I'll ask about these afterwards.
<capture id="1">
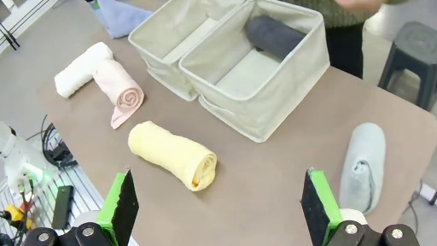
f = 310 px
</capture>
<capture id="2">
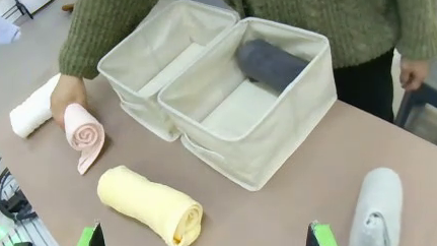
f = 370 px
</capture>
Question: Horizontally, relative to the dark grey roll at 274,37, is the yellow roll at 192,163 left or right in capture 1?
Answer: left

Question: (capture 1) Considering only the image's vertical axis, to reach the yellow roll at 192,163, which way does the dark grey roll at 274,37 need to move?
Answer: down

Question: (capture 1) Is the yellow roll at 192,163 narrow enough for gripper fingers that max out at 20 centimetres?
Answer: yes

